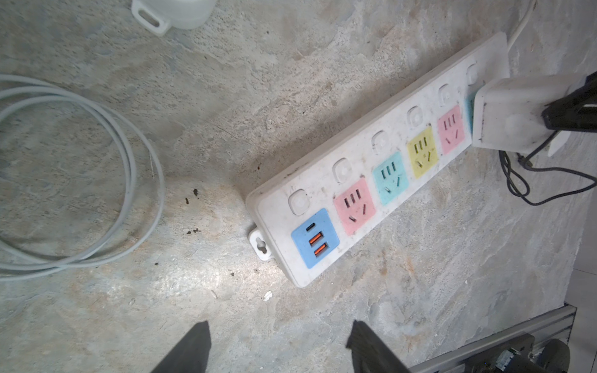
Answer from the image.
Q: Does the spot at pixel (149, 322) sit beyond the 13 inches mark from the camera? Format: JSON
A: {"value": false}
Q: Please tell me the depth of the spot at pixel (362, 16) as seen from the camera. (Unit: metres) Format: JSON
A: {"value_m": 0.202}
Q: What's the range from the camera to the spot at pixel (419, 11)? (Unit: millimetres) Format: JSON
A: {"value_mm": 230}
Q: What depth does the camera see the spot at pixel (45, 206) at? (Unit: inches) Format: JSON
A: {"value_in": 4.6}
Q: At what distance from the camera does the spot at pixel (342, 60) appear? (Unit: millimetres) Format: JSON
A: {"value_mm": 198}
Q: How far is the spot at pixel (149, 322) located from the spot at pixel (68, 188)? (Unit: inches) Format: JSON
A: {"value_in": 3.8}
